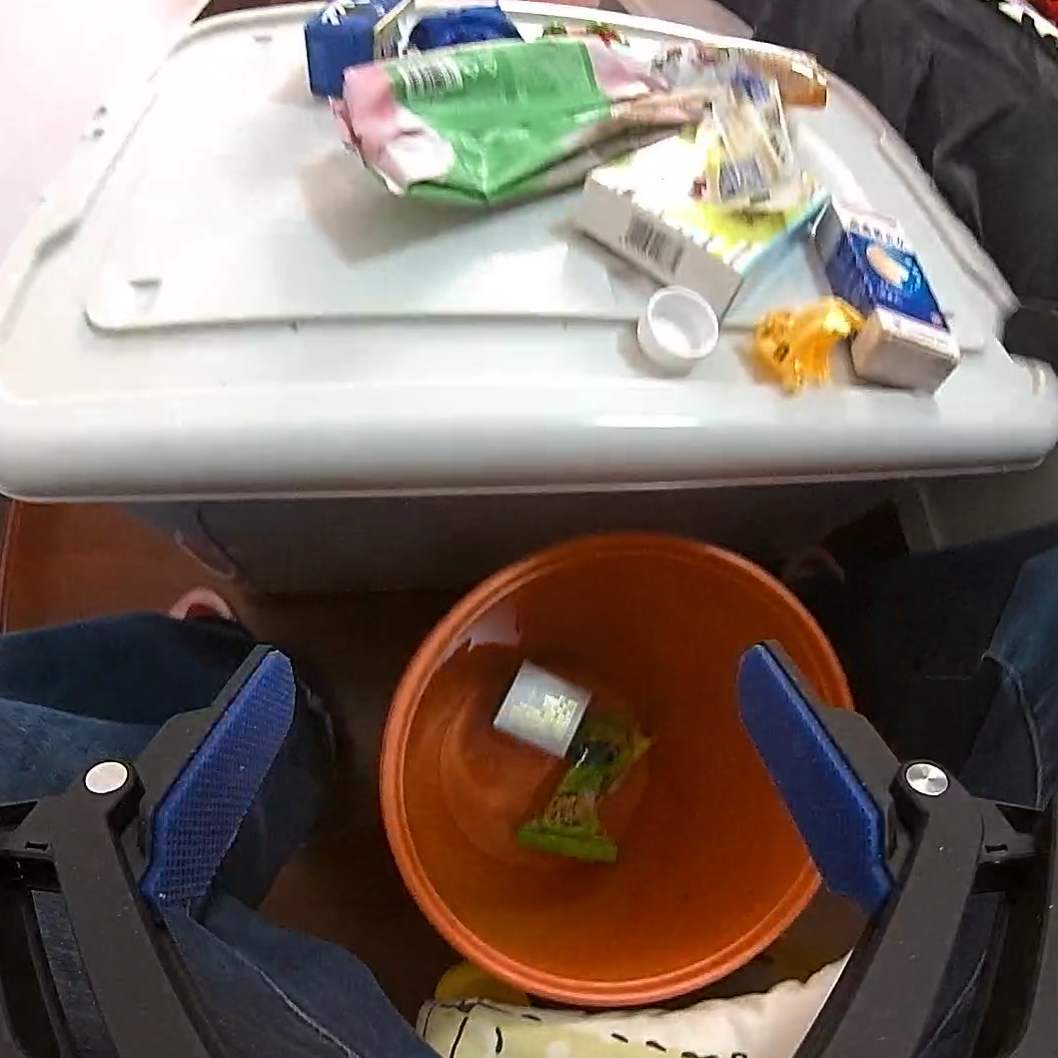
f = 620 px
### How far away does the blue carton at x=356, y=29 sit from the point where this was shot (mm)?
Approx. 277 mm.

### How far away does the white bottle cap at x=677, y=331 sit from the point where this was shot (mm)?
Approx. 250 mm.

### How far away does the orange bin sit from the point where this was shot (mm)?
Approx. 394 mm.

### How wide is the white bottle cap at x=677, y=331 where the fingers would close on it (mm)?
Approx. 33 mm.

